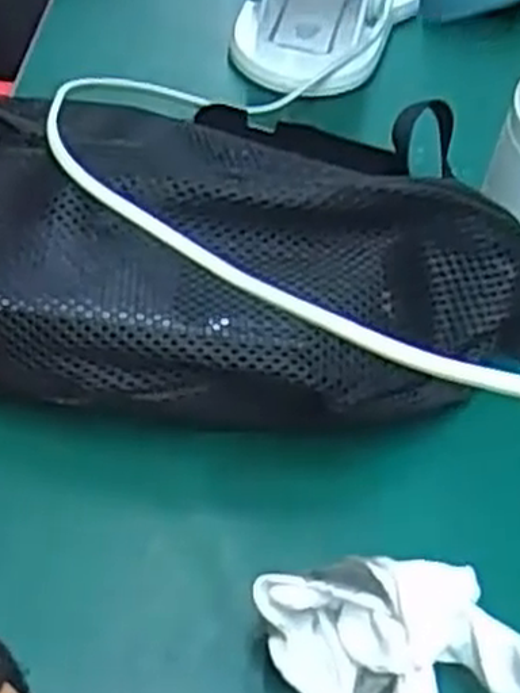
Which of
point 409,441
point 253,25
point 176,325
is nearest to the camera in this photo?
point 176,325

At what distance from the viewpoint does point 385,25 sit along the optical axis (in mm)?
593

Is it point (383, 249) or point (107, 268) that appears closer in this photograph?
point (107, 268)

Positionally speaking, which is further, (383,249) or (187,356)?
(383,249)

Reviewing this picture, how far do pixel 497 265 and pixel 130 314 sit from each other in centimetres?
15.8

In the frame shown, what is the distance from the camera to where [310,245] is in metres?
0.402

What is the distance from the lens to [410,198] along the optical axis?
392mm

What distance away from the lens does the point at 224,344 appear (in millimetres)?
357

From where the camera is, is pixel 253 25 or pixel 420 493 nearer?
pixel 420 493

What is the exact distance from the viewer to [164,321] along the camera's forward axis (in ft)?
1.180

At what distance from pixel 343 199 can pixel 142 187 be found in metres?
0.076

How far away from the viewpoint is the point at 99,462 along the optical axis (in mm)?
381

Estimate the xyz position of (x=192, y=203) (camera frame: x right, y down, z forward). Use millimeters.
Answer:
(-25, -54, 380)

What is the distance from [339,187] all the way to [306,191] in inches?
0.49

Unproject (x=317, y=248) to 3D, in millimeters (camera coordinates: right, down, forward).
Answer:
(23, -39, 404)

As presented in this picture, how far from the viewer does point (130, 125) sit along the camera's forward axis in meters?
0.419

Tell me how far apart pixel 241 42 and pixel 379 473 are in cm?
29.5

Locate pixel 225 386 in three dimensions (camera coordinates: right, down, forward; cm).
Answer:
(-1.3, 1.5, 36.9)

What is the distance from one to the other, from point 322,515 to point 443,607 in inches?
2.58

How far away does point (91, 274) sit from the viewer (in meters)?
0.364

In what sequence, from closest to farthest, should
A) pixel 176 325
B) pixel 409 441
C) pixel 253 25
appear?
pixel 176 325, pixel 409 441, pixel 253 25

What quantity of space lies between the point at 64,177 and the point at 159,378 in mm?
85

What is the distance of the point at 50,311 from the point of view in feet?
1.190
